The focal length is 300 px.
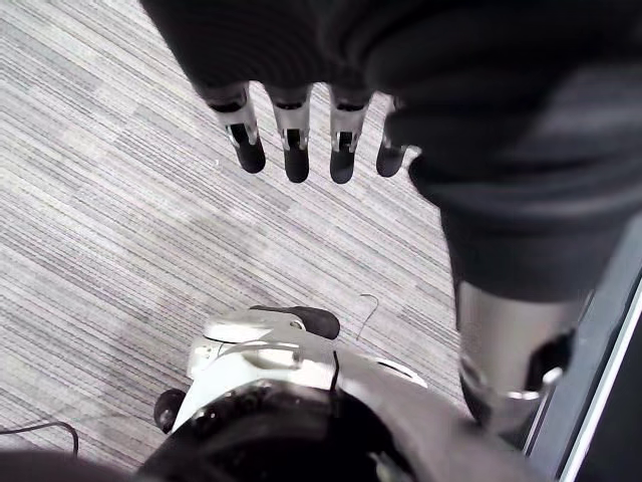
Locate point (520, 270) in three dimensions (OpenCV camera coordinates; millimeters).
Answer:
(39, 4, 63)

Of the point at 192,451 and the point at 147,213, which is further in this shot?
the point at 147,213

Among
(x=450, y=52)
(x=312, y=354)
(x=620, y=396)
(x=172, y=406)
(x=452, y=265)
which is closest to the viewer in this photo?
(x=450, y=52)

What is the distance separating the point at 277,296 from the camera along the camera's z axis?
1.958ft

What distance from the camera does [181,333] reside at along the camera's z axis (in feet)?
1.845

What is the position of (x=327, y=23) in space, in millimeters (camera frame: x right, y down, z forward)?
(0, -44, 60)

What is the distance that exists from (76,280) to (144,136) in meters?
0.291

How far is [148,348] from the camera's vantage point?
551 millimetres

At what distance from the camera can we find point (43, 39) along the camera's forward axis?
557mm

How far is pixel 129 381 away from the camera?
0.541 meters

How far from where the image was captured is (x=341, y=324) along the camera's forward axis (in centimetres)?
61.3

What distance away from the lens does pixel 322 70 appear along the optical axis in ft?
0.266

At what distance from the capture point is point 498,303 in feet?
0.229

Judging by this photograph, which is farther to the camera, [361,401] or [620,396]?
[620,396]

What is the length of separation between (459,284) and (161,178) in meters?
0.630

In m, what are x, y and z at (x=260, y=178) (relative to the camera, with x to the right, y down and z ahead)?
(-0.140, -0.145, 0.610)

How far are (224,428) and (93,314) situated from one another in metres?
0.560

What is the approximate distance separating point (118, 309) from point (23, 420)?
0.766ft

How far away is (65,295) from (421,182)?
2.232 feet

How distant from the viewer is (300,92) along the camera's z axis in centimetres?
12.0

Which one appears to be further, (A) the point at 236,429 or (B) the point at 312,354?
(B) the point at 312,354

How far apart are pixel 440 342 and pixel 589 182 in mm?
653

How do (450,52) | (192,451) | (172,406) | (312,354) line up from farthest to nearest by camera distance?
(172,406), (312,354), (192,451), (450,52)
